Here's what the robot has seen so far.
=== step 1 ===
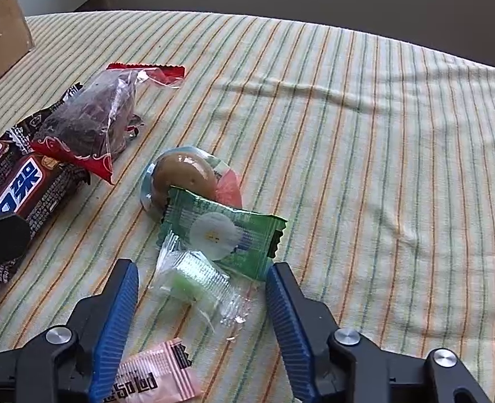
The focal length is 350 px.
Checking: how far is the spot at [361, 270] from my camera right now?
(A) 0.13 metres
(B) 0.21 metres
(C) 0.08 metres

A

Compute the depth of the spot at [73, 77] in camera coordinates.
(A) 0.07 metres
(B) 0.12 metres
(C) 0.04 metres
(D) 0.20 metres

D

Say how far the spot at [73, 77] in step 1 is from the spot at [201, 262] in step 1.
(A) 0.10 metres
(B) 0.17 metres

B

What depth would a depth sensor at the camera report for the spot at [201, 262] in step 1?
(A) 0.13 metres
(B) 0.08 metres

A

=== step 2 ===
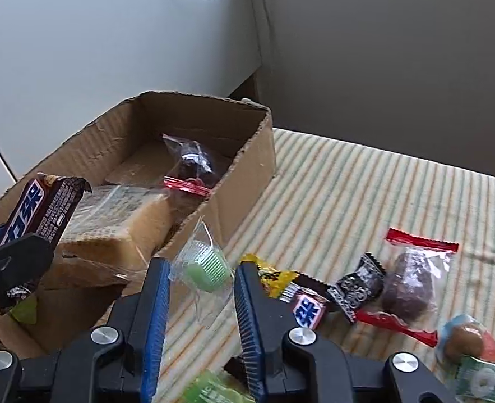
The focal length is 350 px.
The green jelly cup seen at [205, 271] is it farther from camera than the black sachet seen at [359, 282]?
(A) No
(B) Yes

A

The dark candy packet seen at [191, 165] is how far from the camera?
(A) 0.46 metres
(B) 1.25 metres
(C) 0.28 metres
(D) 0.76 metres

C

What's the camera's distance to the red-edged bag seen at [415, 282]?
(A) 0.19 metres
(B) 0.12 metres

A

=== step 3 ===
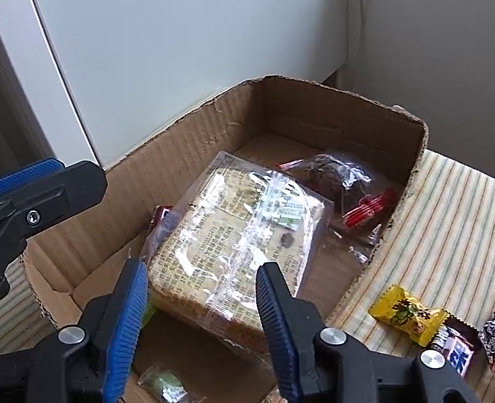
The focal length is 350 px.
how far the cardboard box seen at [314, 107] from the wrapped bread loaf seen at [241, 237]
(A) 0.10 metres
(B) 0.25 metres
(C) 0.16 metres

C

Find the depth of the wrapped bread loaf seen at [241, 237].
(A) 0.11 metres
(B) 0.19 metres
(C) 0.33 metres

B

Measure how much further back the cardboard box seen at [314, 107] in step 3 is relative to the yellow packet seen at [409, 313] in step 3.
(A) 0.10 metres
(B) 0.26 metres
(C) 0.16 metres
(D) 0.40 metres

A

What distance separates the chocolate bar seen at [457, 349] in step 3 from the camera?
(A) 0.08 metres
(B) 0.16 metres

B

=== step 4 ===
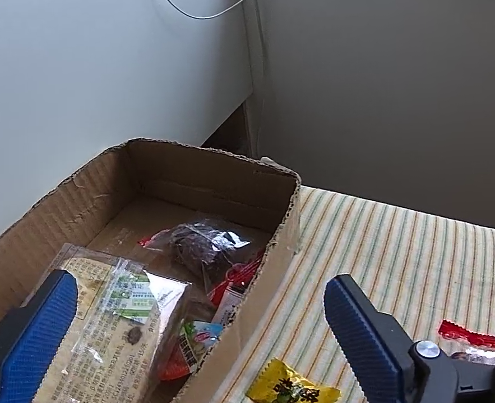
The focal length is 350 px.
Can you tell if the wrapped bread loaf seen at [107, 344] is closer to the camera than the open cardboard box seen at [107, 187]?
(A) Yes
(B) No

A

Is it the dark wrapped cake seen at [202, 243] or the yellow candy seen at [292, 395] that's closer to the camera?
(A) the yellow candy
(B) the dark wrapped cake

A

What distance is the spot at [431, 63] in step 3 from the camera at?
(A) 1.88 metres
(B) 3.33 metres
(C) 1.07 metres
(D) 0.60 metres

D

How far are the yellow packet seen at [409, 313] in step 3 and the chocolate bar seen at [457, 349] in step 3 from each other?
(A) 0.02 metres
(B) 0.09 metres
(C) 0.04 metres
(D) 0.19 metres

C

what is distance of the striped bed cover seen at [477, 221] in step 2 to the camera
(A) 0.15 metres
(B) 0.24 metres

B

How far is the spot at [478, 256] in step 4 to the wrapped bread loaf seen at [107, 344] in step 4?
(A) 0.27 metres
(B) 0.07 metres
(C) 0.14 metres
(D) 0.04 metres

A

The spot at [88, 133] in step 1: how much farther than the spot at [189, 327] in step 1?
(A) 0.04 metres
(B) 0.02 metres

B

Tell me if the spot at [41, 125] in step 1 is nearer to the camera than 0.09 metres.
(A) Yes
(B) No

B

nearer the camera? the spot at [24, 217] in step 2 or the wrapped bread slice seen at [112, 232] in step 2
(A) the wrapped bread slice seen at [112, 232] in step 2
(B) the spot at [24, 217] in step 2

B

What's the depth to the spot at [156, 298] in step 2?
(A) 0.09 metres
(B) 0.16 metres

A

